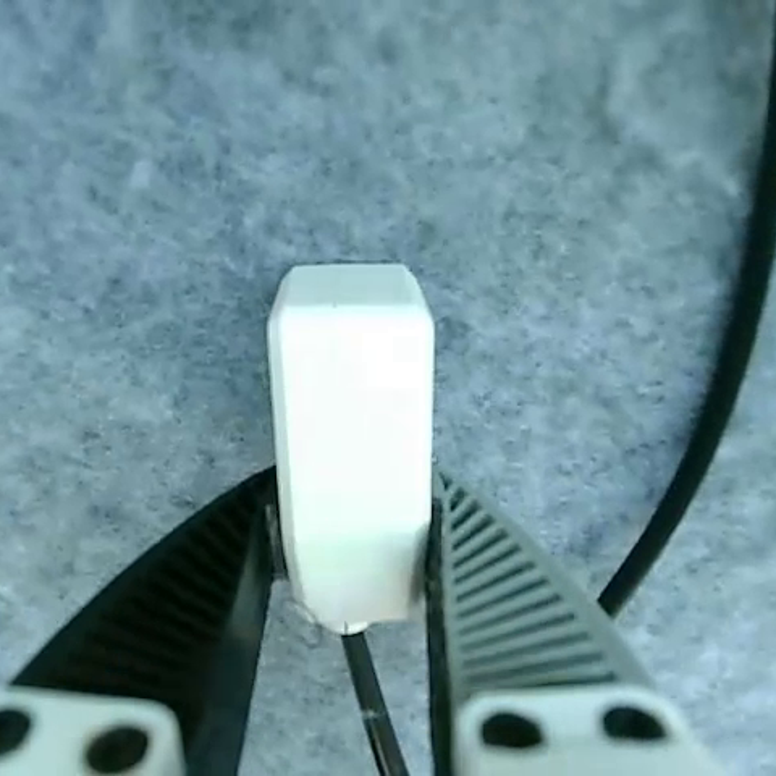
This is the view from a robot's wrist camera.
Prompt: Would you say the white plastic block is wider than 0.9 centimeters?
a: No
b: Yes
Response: b: Yes

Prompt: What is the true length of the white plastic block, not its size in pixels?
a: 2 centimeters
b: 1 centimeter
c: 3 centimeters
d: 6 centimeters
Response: d: 6 centimeters

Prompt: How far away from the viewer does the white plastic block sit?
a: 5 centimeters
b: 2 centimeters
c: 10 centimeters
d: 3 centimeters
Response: c: 10 centimeters

